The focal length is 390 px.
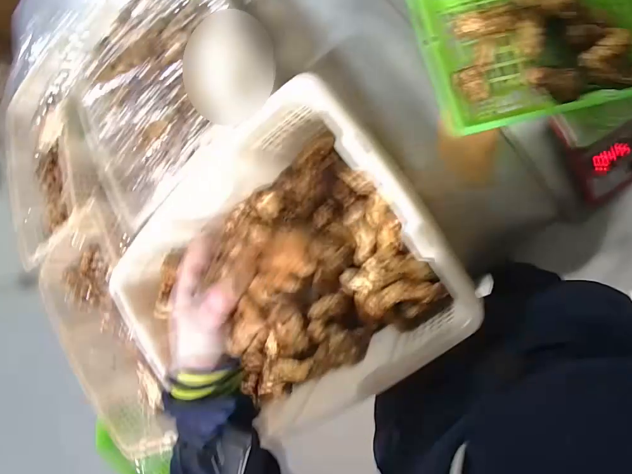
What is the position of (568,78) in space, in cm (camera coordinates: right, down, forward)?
(28.1, -18.3, 34.9)

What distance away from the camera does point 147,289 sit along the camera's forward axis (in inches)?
25.15

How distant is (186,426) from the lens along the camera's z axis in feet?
1.046

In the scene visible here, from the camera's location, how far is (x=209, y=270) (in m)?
0.333

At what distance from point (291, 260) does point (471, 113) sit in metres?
0.277

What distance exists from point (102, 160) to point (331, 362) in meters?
0.532

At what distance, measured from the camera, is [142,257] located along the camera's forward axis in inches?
23.85

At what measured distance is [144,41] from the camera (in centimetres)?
64.6

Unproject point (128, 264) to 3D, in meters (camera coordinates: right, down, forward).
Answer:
(-0.315, 0.049, 0.595)

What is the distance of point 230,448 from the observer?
28.8 centimetres

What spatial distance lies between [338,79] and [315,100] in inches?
7.99

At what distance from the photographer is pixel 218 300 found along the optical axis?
31.6cm

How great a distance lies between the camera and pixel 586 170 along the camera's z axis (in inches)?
16.60

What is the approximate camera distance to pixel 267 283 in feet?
1.108

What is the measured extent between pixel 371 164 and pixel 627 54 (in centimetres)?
34.0

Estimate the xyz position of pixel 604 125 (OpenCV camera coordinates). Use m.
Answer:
(0.342, -0.133, 0.361)

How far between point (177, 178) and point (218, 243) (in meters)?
0.268
